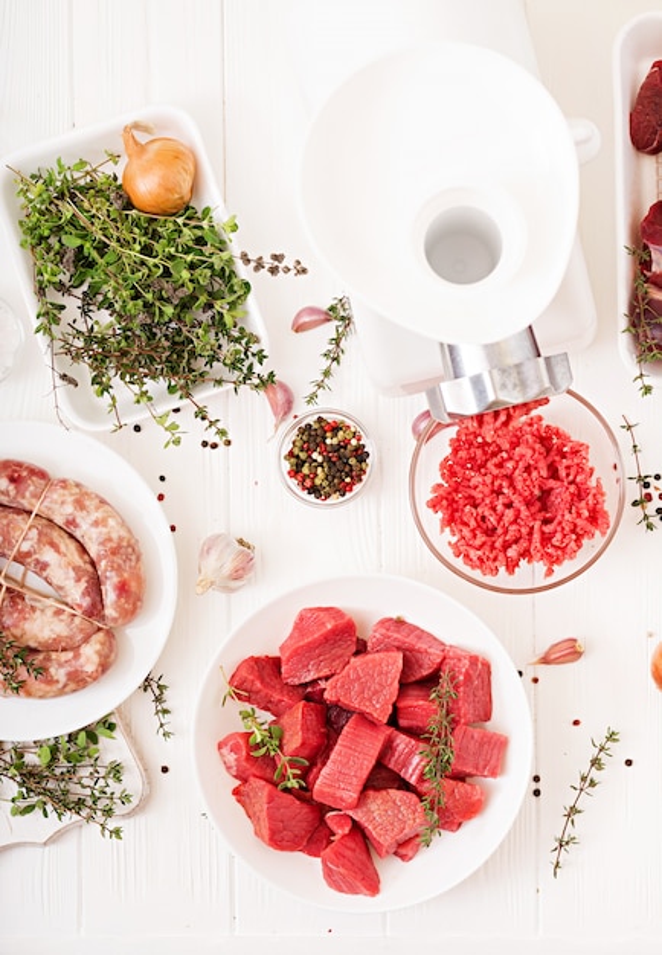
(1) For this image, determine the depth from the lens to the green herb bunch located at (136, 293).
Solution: 116.6 centimeters
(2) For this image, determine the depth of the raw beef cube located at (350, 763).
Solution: 116.8 centimeters
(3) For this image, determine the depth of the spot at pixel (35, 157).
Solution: 118.6 centimeters
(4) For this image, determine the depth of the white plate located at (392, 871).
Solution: 119.2 centimeters
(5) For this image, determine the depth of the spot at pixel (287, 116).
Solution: 122.2 centimeters
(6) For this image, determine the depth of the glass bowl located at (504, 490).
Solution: 111.4 centimeters
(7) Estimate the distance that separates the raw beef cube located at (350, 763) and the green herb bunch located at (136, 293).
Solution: 38.6 centimeters
